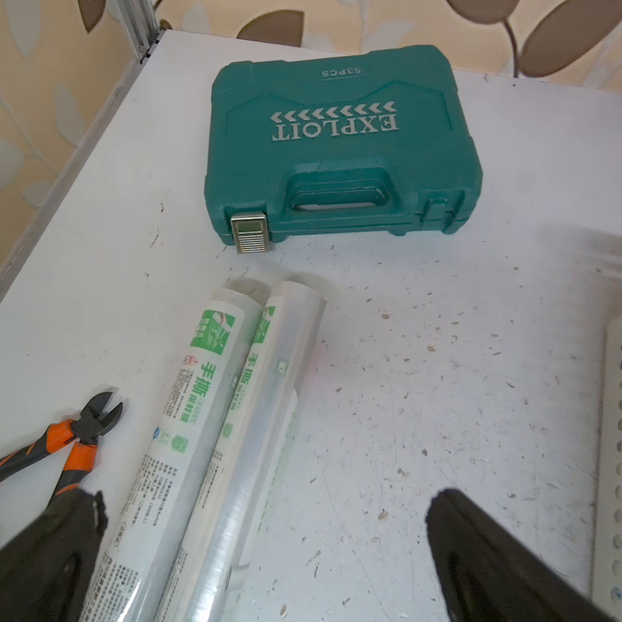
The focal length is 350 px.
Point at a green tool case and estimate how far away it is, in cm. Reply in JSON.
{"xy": [343, 150], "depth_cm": 31.6}
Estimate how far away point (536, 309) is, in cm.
30.5
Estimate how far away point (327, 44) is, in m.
0.466
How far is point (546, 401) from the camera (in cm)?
27.7
